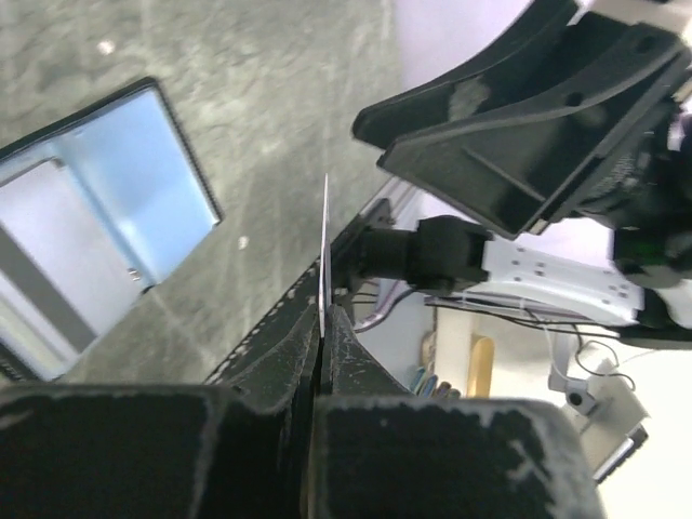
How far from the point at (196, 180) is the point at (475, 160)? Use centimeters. 18.2
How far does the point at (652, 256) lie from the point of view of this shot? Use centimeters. 27.4
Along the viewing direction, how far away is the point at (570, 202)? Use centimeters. 20.3
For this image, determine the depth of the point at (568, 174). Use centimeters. 18.8
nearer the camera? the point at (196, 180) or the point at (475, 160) point at (475, 160)
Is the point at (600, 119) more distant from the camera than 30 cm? no
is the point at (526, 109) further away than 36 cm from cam no
